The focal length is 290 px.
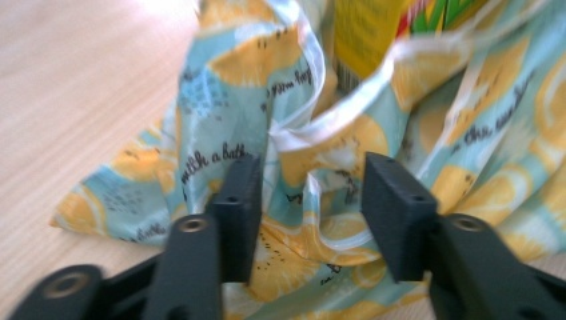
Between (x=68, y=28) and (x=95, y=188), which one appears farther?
(x=68, y=28)

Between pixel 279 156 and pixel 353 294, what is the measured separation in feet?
0.192

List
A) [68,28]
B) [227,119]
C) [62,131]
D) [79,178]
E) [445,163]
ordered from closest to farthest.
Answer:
[227,119], [445,163], [79,178], [62,131], [68,28]

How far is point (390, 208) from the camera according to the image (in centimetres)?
7.8

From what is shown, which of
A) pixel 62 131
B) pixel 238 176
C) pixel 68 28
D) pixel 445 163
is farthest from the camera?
pixel 68 28

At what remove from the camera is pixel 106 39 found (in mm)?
240

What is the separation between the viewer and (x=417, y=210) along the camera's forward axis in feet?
0.227

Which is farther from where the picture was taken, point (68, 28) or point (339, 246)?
point (68, 28)

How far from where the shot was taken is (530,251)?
10.3 centimetres

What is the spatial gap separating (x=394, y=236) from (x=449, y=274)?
18mm

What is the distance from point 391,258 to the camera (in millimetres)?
78

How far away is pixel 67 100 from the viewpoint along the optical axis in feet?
0.684

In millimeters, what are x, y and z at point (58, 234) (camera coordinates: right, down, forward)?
(-123, 40, 156)

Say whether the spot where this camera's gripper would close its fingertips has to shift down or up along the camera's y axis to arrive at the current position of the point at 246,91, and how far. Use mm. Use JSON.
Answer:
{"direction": "up", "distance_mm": 29}

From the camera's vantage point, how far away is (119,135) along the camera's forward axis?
186 mm

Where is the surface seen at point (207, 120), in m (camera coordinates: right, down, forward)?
(-0.024, -0.013, 0.091)

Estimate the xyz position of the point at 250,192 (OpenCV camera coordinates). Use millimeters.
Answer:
(-9, 9, 77)

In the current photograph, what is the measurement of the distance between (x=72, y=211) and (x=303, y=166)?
11.2cm

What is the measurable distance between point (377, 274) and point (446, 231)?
0.043 meters

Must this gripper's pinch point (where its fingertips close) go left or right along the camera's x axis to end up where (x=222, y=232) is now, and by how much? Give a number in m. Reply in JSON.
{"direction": "left", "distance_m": 0.025}

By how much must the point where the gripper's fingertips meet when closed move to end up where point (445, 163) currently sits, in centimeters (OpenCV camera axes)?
(6.1, -0.1, 1.5)

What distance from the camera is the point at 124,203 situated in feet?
0.446

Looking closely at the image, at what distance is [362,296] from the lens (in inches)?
4.15

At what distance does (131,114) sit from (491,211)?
20.6cm

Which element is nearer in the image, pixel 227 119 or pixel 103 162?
pixel 227 119

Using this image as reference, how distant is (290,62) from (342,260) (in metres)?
0.077

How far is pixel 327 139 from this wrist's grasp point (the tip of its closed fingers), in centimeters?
1.5
